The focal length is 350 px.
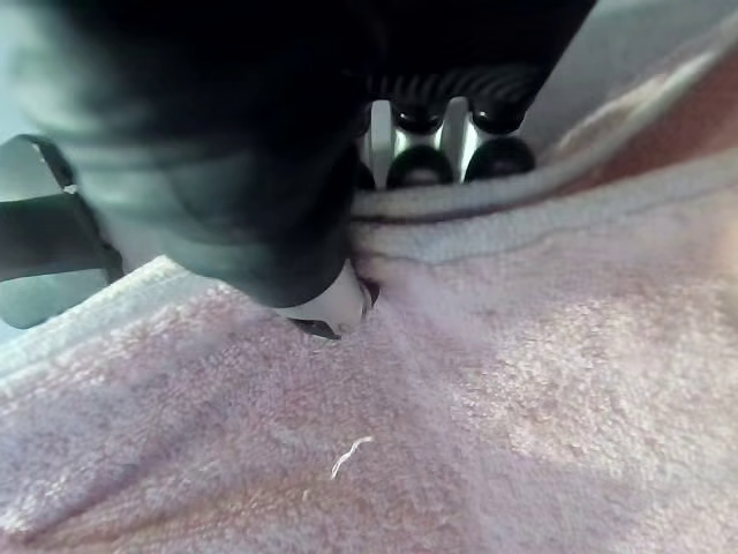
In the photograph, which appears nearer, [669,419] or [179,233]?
[179,233]

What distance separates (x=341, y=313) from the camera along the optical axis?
9.7 centimetres

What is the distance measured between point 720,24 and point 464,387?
179 millimetres

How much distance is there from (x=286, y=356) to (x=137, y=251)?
0.09 m

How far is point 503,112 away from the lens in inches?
3.61

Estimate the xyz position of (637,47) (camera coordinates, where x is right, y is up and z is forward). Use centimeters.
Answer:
(11.3, 9.9, 13.9)

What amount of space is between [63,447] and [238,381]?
2.74 inches

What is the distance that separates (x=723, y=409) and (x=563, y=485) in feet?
0.23

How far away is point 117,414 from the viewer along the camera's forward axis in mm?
125

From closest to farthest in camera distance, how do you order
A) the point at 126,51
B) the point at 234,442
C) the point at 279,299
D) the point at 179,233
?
the point at 126,51
the point at 179,233
the point at 279,299
the point at 234,442

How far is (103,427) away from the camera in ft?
0.41

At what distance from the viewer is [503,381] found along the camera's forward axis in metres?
0.12

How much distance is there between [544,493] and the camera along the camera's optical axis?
0.13 m

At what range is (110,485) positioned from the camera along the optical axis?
0.408ft

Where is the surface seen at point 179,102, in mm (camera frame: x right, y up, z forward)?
(-21, 22, 41)

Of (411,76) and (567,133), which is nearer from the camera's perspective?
(411,76)

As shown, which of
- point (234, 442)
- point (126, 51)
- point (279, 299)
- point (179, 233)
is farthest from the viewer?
point (234, 442)

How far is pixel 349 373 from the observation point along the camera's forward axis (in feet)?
0.41

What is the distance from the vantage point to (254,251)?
0.212 feet

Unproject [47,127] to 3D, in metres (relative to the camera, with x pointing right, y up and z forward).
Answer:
(-0.040, 0.021, 0.044)

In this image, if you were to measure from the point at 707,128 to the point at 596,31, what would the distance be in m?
0.06

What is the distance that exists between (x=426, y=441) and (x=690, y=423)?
4.04 inches

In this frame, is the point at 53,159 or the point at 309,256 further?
the point at 53,159
